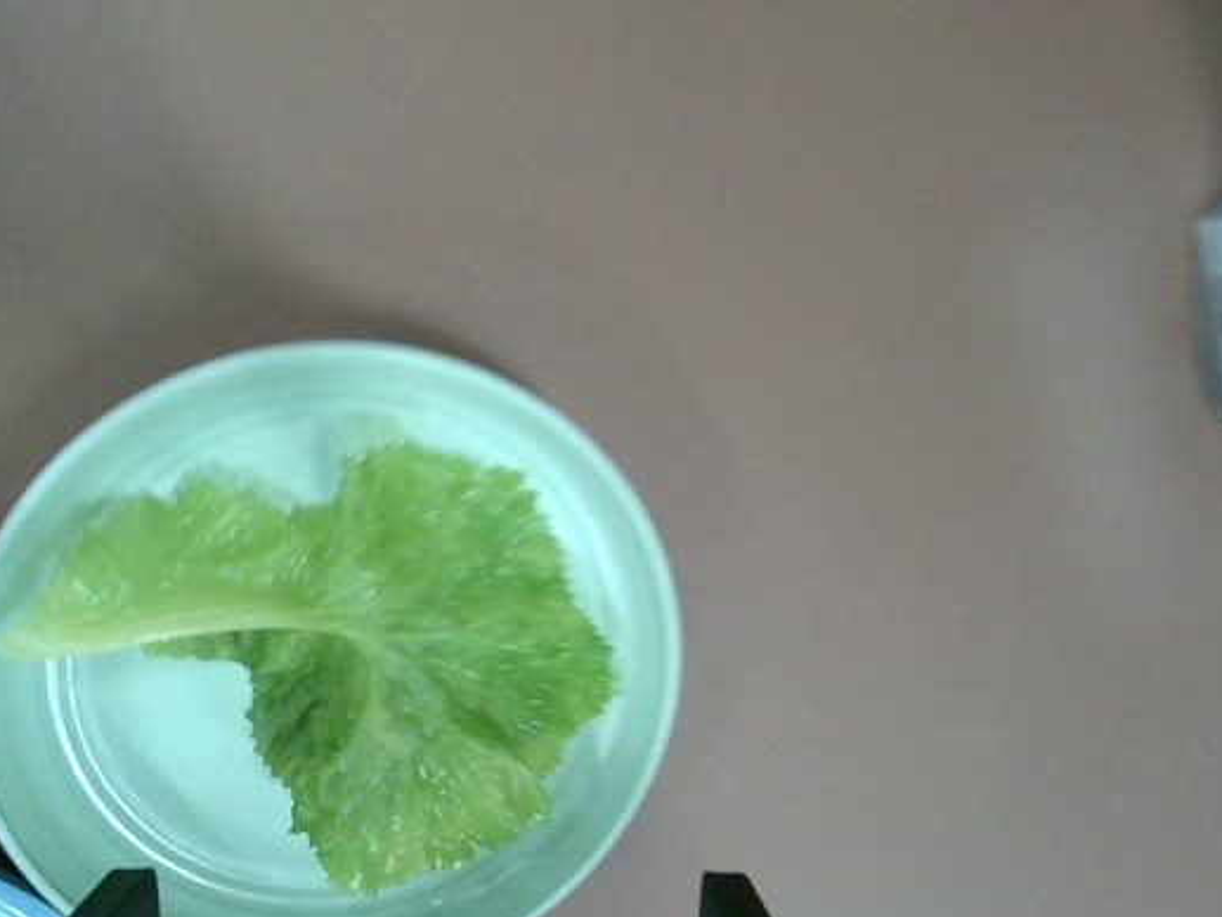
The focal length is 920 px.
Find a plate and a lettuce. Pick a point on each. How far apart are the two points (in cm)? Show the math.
Plate: pixel (109, 762), depth: about 26.4 cm
Lettuce: pixel (410, 632), depth: about 26.5 cm
Gap in the image plane: about 9.5 cm
Depth gap = 26.5 - 26.4 = 0.1 cm
Straight-line distance = sqrt(gap in the image plane^2 + depth gap^2) = sqrt(9.5^2 + 0.1^2) = 9.5 cm
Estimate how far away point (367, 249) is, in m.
0.247
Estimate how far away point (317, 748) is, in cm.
26.7
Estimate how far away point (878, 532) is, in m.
0.312
